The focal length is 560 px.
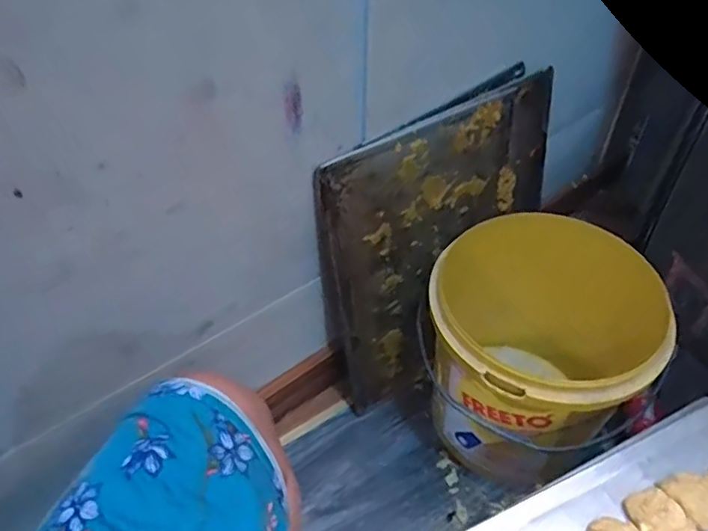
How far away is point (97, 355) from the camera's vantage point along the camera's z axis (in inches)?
23.76

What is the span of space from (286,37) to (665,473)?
51.6 cm

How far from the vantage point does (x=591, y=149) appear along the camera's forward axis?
1127 mm

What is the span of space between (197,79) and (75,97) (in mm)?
111

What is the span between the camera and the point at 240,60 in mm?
488

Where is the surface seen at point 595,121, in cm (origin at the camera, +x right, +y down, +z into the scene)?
(45.5, -27.2, 106.1)

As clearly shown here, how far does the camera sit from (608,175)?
4.095ft

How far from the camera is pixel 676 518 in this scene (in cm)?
45.8

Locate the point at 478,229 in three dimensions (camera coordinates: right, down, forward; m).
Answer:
(0.170, -0.048, 0.766)

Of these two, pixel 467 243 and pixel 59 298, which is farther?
pixel 467 243

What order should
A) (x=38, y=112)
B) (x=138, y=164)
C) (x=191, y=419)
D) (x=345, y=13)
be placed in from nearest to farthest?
1. (x=38, y=112)
2. (x=191, y=419)
3. (x=138, y=164)
4. (x=345, y=13)

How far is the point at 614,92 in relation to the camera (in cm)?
104.0

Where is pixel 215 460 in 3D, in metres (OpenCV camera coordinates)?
(-0.108, 0.151, 0.436)

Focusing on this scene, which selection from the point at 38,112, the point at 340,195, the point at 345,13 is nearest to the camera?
the point at 38,112

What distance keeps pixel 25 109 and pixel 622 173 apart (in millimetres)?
1180

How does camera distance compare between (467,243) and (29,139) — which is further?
(467,243)

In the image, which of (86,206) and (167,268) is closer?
(86,206)

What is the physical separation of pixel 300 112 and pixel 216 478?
1.162 feet

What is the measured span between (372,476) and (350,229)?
387 millimetres

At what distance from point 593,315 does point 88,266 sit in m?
0.68

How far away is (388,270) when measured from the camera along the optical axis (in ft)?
2.54

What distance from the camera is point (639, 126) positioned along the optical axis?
45.52 inches

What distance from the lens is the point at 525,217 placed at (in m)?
0.76
